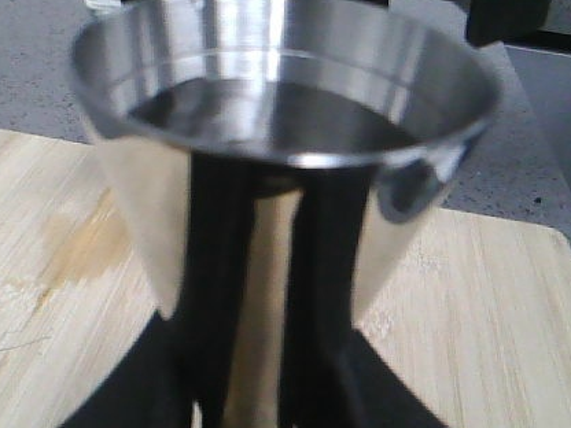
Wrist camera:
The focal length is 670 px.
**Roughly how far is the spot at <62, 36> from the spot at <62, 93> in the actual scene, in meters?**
Around 0.090 meters, point to point.

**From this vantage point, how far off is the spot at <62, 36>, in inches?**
Roughly 18.4 inches.

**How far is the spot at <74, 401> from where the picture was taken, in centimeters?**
I'd estimate 21.0 centimeters.

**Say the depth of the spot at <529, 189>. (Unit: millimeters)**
Around 382 millimeters.

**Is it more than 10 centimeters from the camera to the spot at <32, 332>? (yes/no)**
Yes.

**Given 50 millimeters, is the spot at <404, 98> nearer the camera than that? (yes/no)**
No.

